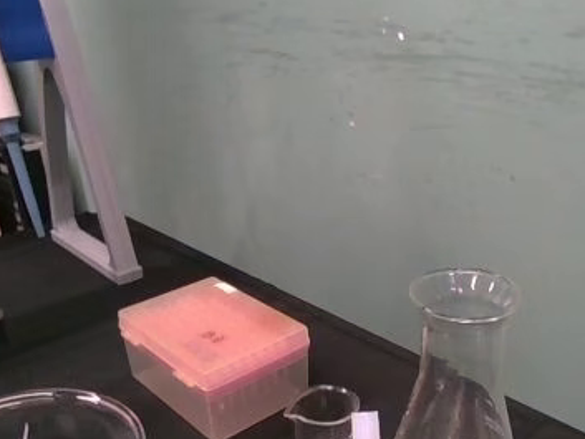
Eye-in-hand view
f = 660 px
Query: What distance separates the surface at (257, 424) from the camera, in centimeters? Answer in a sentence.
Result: The z-distance from the camera to the surface at (257, 424) is 42.1 cm.
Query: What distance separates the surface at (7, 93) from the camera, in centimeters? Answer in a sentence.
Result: The z-distance from the camera to the surface at (7, 93) is 56.0 cm.
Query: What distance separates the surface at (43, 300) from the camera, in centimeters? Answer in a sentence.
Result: The z-distance from the camera to the surface at (43, 300) is 61.2 cm.
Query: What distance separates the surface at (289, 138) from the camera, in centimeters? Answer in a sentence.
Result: The z-distance from the camera to the surface at (289, 138) is 98.4 cm.
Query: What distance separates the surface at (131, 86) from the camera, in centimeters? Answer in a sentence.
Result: The z-distance from the camera to the surface at (131, 86) is 133.2 cm.
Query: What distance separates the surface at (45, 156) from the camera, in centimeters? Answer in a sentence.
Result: The z-distance from the camera to the surface at (45, 156) is 71.1 cm.
